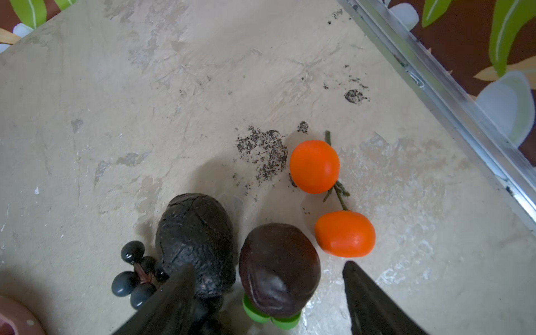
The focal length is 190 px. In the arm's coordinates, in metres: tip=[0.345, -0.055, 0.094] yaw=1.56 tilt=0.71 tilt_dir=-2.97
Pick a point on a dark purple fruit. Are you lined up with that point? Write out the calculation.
Dark purple fruit: at (278, 267)
Where the gripper would land if lowered straight down: (274, 261)
Offset right in the picture ≈ 0.002 m
Offset up in the picture ≈ -0.003 m
Picture right, in the arm's axes = (cos(yaw), sin(yaw)) = (cos(1.56), sin(1.56)) = (0.011, 1.000)
Picture up, in the arm's axes = (-sin(yaw), cos(yaw)) = (-1.000, 0.011)
Move = offset right × picture right + offset up × picture up = 0.002 × (0.011, 1.000) + (-0.003) × (-1.000, 0.011) = (0.003, 0.002) m
Target = tip + move = (0.345, -0.055) + (0.003, 0.002) = (0.348, -0.053) m
Length of the move = √(0.003² + 0.002²) = 0.004 m
Lined up (within 0.02 m)? 0.004 < 0.02, so yes
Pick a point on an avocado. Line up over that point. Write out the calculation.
Avocado: at (197, 232)
Where the gripper would land if lowered straight down: (274, 261)
Offset right in the picture ≈ -0.055 m
Offset up in the picture ≈ 0.015 m
Picture right, in the arm's axes = (cos(yaw), sin(yaw)) = (cos(1.56), sin(1.56)) = (0.011, 1.000)
Picture up, in the arm's axes = (-sin(yaw), cos(yaw)) = (-1.000, 0.011)
Move = offset right × picture right + offset up × picture up = -0.055 × (0.011, 1.000) + 0.015 × (-1.000, 0.011) = (-0.016, -0.055) m
Target = tip + move = (0.345, -0.055) + (-0.016, -0.055) = (0.329, -0.110) m
Length of the move = √((-0.016)² + (-0.055)²) = 0.057 m
Lined up before moving (within 0.02 m)? 0.057 ≥ 0.02, so no
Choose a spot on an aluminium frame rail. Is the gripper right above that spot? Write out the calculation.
Aluminium frame rail: at (435, 78)
Where the gripper would land if lowered straight down: (274, 261)
Offset right in the picture ≈ 0.168 m
Offset up in the picture ≈ 0.165 m
Picture right, in the arm's axes = (cos(yaw), sin(yaw)) = (cos(1.56), sin(1.56)) = (0.011, 1.000)
Picture up, in the arm's axes = (-sin(yaw), cos(yaw)) = (-1.000, 0.011)
Move = offset right × picture right + offset up × picture up = 0.168 × (0.011, 1.000) + 0.165 × (-1.000, 0.011) = (-0.163, 0.170) m
Target = tip + move = (0.345, -0.055) + (-0.163, 0.170) = (0.182, 0.115) m
Length of the move = √((-0.163)² + 0.170²) = 0.236 m
Lined up (within 0.02 m)? 0.236 ≥ 0.02, so no
